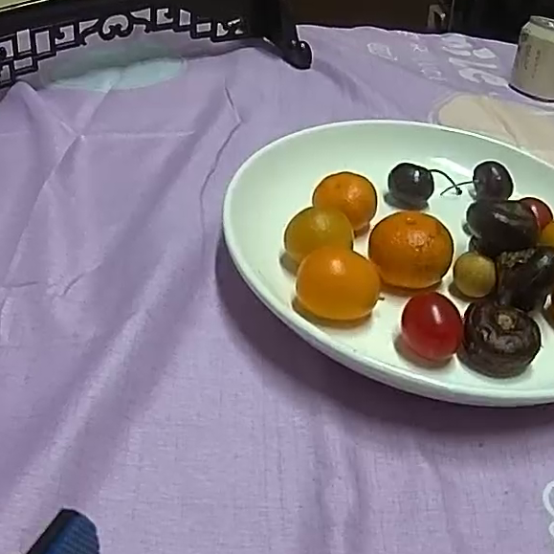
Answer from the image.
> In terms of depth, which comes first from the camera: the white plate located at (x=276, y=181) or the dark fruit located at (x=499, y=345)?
The dark fruit.
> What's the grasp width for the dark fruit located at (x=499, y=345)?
~0.037 m.
